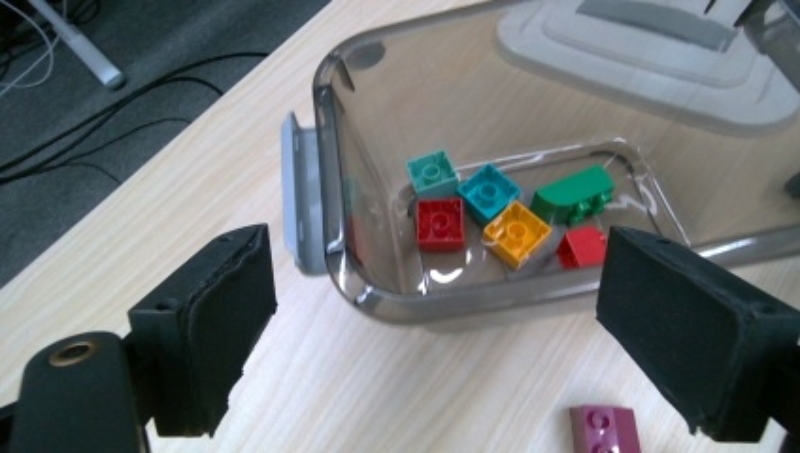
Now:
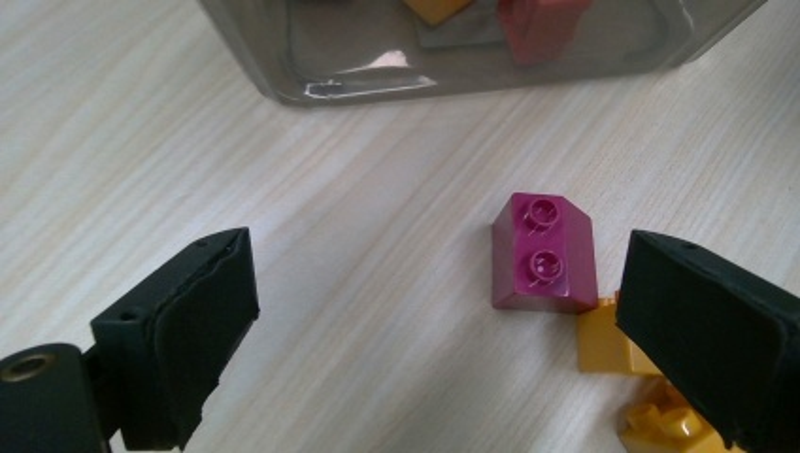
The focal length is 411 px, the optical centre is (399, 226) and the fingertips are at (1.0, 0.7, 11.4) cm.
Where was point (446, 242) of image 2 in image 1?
[543, 418]
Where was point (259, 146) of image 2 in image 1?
[417, 358]
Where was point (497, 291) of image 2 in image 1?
out of view
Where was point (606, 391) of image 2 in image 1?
out of view
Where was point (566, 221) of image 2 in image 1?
[616, 422]
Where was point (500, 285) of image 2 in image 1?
out of view
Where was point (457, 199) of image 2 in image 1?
[545, 389]
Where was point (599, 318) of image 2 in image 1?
out of view
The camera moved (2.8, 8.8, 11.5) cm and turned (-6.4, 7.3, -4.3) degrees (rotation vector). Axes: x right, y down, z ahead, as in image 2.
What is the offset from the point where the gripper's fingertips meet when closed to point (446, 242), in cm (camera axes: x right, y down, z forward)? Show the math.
In image 1: (543, 418)
Lens distortion: small
Corrected for the turn = (543, 418) rotated by (6.4, -7.3, 4.3) degrees = (470, 367)
Disparity in y = 367 − 242 = 125 px
Pixels from centre = 367 − 226 = 141 px
Depth = (focal length × move down − pixels from centre × move ahead) ÷ disparity = (411 × 8.8 − 141 × 11.5) ÷ 125 = (3616.8 − 1621.5) ÷ 125 = 1995.3 ÷ 125 = 16.0 cm
Right of the camera = (x − centre x) × depth ÷ focal length = (446 − 399) × 16.0 ÷ 411 = 1.8 cm
Down from the camera = (y − centre y) × depth ÷ focal length = (242 − 226) × 16.0 ÷ 411 = 0.6 cm
From the fingertips = (right, down, depth) − fingertips = (1.8, 0.6, 16.0) − (1.0, 0.7, 11.4) = (0.8, -0.1, 4.6) cm
Between the fingers? no
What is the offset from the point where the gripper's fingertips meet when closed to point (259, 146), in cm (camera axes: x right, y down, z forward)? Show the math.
In image 1: (417, 358)
Lens distortion: small
Corrected for the turn = (417, 358) rotated by (6.4, -7.3, 4.3) degrees = (357, 308)
Disparity in y = 308 − 146 = 162 px
Pixels from centre = 308 − 226 = 82 px
Depth = (focal length × move down − pixels from centre × move ahead) ÷ disparity = (411 × 8.8 − 82 × 11.5) ÷ 162 = (3616.8 − 943) ÷ 162 = 2673.8 ÷ 162 = 16.5 cm
Right of the camera = (x − centre x) × depth ÷ focal length = (259 − 399) × 16.5 ÷ 411 = -5.6 cm
Down from the camera = (y − centre y) × depth ÷ focal length = (146 − 226) × 16.5 ÷ 411 = -3.2 cm
From the fingertips = (right, down, depth) − fingertips = (-5.6, -3.2, 16.5) − (1.0, 0.7, 11.4) = (-6.6, -3.9, 5.1) cm
Between the fingers? no
